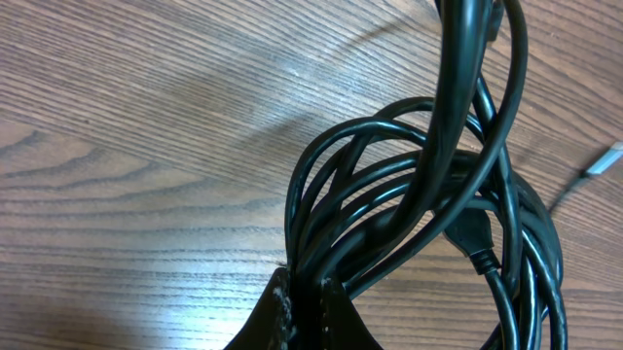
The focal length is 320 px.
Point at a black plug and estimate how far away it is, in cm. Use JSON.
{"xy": [468, 231], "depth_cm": 11.1}
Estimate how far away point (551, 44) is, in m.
0.24
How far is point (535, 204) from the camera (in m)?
0.11
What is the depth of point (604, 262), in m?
0.28
